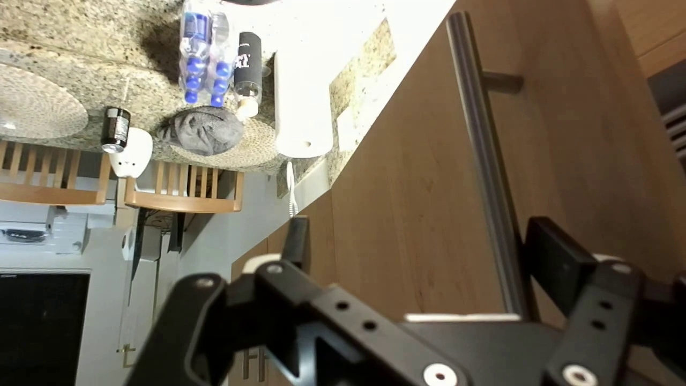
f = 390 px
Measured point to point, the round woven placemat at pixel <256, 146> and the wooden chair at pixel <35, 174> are 897 millimeters apart.
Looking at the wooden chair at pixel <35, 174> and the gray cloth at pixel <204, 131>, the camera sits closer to the gray cloth.
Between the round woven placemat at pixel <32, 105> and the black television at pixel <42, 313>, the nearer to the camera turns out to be the round woven placemat.
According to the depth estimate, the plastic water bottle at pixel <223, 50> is 927 millimeters from the camera.
